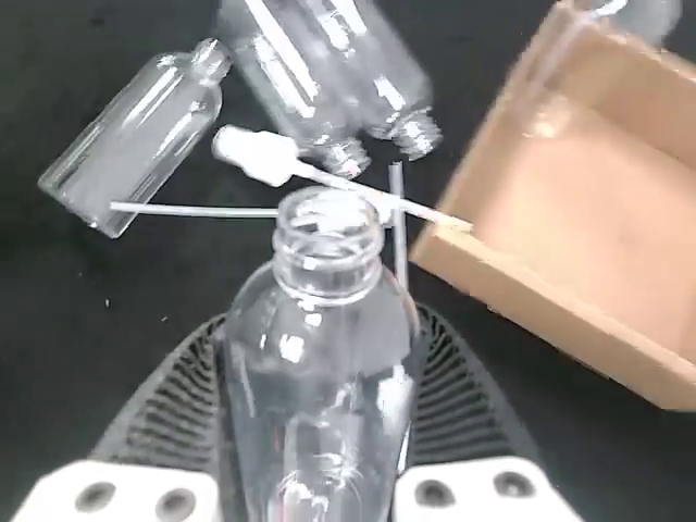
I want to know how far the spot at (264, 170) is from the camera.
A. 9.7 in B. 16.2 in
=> A.
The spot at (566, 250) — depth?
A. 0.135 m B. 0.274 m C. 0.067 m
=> B.
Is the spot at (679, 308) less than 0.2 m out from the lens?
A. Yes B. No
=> B.
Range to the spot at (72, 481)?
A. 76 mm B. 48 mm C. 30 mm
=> A.
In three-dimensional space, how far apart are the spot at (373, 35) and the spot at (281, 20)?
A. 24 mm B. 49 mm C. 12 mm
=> B.
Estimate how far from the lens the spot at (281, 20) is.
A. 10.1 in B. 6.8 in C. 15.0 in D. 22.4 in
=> A.
